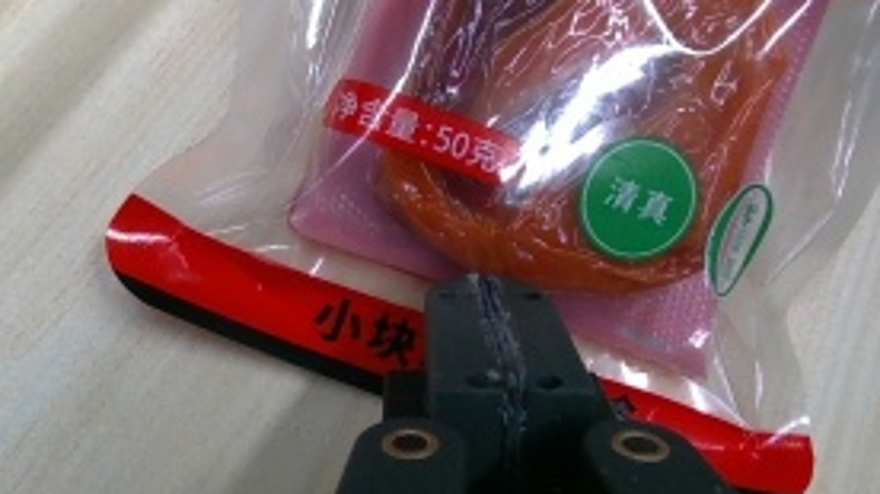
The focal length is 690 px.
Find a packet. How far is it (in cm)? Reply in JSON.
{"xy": [572, 100], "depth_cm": 9.1}
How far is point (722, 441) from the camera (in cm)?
9.8
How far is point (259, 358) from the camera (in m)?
0.111
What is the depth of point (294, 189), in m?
0.118
